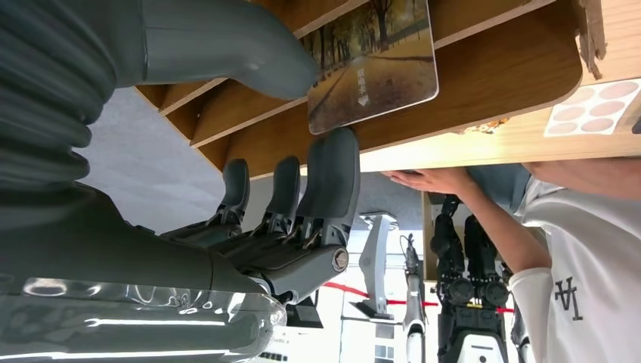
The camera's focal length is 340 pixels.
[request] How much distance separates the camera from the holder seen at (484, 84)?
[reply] 14.4 centimeters
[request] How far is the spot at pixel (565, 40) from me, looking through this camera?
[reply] 13.0 centimeters
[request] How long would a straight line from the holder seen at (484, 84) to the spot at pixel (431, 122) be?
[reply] 2.7 centimeters
